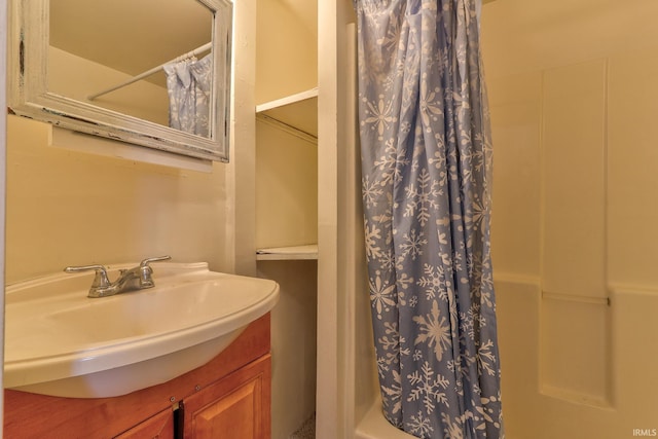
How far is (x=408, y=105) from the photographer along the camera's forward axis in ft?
2.74

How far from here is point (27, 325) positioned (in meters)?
0.43

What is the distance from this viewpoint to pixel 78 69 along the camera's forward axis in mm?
594

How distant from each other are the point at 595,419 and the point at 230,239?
1.56 meters

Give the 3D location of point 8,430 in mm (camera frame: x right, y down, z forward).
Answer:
(-373, 245, 305)

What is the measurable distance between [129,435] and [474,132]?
107 cm

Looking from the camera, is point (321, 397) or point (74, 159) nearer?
point (74, 159)

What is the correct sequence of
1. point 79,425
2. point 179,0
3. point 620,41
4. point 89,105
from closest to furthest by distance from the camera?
1. point 79,425
2. point 89,105
3. point 179,0
4. point 620,41

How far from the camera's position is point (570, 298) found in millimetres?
1072

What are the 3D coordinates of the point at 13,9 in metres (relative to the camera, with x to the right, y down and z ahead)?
(-0.59, -0.39, 0.49)

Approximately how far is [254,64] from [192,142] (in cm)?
47

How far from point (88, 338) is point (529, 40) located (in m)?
1.81

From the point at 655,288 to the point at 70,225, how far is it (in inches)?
72.6

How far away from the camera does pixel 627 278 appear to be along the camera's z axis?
0.99 metres

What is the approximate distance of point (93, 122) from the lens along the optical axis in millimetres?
588

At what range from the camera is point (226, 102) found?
0.88 metres

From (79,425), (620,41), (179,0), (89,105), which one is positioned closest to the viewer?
(79,425)

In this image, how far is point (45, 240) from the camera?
0.58 meters

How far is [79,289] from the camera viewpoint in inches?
23.8

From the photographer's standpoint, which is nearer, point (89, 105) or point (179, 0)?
point (89, 105)

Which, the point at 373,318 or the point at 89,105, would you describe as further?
the point at 373,318

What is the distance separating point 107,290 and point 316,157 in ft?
3.42

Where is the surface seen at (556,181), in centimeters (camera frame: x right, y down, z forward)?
(96, -16, 111)
